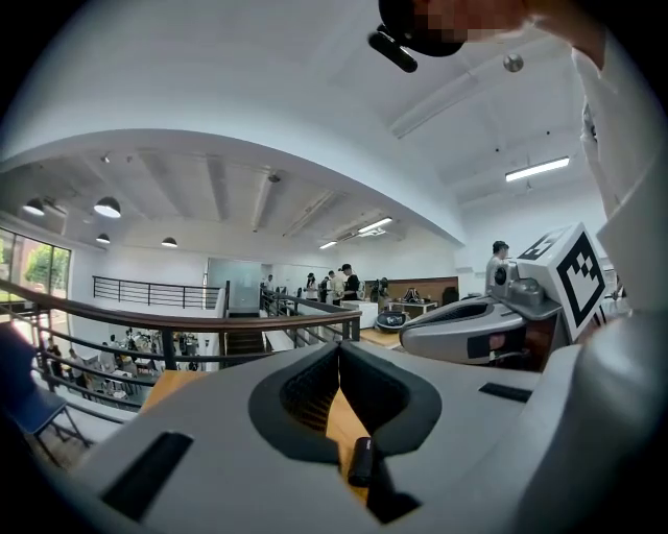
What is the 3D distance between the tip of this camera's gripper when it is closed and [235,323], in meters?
0.895

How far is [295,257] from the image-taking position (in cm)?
605.7

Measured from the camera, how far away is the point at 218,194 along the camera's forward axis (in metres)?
3.485

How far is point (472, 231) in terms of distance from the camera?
120.31 inches

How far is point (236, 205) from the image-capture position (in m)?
4.211

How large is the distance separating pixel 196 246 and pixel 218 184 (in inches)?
105.72

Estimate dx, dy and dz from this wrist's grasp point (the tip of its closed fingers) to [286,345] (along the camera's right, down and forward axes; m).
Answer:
(-0.931, 1.488, 2.642)

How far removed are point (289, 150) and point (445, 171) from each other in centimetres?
323.4

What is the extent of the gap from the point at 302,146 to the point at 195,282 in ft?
19.697

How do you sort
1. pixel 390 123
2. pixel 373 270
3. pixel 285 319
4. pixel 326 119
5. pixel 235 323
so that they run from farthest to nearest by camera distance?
pixel 373 270 → pixel 390 123 → pixel 326 119 → pixel 285 319 → pixel 235 323

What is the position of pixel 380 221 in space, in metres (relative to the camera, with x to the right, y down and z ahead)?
(1.179, -1.134, 3.919)

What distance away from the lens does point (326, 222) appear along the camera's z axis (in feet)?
17.040

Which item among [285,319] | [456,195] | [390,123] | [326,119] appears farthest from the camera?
[456,195]

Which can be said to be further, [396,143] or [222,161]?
[222,161]

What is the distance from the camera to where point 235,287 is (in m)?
5.359

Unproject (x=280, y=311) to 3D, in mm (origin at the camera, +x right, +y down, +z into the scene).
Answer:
(-1336, 1131, 3663)

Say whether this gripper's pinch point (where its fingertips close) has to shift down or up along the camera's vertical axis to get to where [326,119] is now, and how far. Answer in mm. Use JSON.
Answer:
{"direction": "up", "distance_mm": 1525}

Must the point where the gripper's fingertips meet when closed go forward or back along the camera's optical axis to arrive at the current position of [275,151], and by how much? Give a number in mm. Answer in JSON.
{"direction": "forward", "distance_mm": 834}

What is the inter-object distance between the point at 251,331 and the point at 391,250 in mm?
5020

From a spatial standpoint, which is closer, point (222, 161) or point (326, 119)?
point (326, 119)

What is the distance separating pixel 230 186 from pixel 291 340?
3900mm

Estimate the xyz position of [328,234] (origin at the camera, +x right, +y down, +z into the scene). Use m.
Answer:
(-0.257, -1.212, 6.034)

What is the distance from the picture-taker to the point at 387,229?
4616 millimetres

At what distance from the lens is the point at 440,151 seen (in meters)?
2.131

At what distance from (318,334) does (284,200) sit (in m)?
3.662

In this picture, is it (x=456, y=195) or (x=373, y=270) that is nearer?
(x=456, y=195)

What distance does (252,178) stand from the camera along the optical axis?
10.462ft
